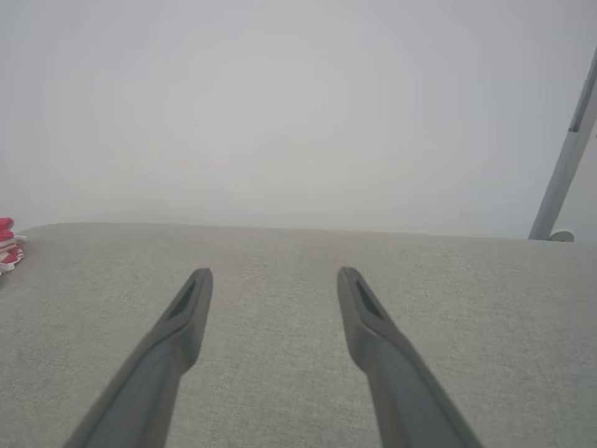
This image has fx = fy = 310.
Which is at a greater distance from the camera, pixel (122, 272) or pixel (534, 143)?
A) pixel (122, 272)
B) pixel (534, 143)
B
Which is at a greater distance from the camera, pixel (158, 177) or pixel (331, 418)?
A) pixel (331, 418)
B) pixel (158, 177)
B
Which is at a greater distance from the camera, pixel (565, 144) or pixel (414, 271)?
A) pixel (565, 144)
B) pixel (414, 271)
A
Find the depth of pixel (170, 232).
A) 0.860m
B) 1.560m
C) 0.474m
C
